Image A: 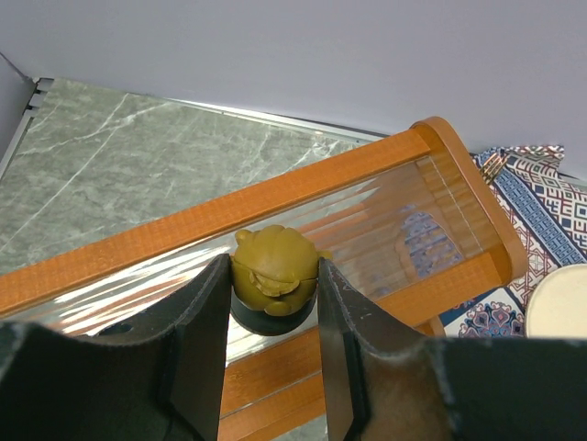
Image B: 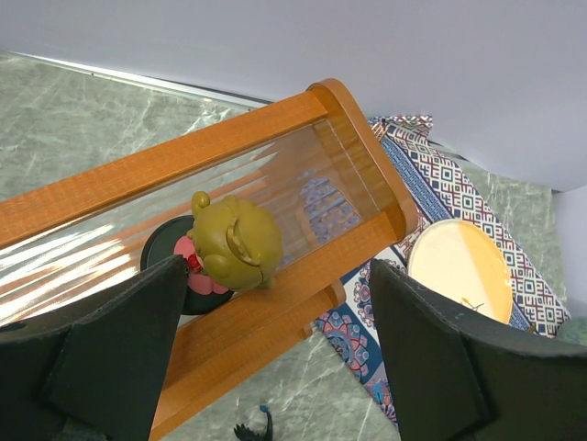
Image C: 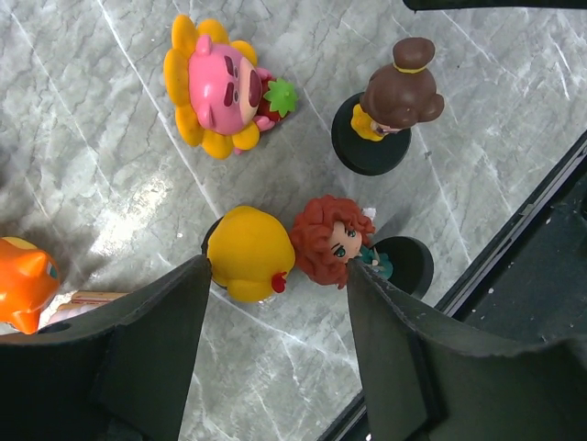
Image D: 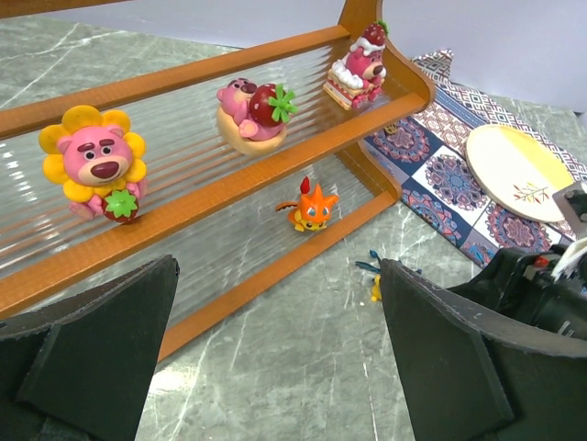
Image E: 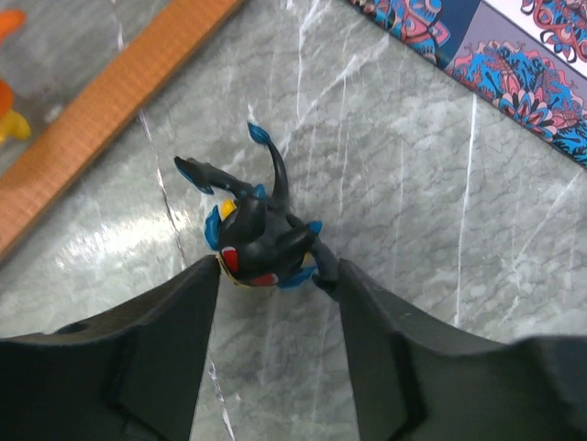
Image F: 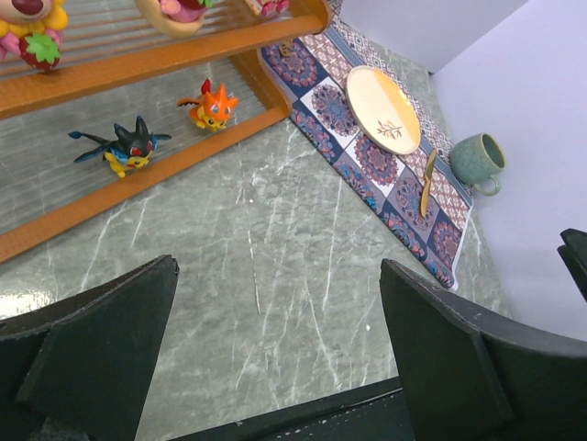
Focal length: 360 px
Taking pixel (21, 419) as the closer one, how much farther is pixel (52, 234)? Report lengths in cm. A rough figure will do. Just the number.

25

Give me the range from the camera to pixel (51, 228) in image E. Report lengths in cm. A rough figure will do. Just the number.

17

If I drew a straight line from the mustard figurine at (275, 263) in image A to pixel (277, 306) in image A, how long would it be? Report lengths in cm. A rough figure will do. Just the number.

2

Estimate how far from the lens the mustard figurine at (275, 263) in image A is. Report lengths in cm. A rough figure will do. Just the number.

14

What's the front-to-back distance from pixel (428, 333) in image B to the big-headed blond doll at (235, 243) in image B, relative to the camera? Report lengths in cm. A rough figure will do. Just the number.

5

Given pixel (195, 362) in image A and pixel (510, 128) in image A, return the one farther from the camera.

pixel (510, 128) in image A

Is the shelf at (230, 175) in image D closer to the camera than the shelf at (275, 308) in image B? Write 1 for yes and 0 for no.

0

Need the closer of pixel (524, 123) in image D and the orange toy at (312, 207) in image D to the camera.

orange toy at (312, 207) in image D

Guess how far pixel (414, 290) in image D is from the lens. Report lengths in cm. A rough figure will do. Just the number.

11

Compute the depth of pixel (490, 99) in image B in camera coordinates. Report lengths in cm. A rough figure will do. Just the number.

52

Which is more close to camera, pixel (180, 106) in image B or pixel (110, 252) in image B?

pixel (110, 252) in image B

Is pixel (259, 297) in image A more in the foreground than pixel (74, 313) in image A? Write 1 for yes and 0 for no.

1

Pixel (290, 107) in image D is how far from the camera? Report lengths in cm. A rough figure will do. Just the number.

26

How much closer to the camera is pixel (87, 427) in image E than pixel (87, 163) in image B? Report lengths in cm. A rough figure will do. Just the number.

38

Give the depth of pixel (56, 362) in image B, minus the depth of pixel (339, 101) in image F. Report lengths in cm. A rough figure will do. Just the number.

-60

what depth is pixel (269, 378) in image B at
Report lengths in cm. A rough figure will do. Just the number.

45

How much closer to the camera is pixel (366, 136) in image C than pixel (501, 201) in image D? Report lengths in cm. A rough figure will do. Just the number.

36

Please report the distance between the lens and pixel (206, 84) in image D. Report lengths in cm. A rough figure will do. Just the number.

32

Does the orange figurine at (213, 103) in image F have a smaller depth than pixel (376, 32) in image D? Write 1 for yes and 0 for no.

0

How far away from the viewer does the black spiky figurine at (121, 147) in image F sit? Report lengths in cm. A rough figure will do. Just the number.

33

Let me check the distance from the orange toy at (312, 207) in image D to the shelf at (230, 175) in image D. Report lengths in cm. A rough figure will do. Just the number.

12

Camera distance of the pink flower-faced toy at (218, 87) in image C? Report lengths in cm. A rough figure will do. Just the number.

14

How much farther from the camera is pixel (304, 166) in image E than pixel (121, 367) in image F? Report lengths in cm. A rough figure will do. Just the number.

9

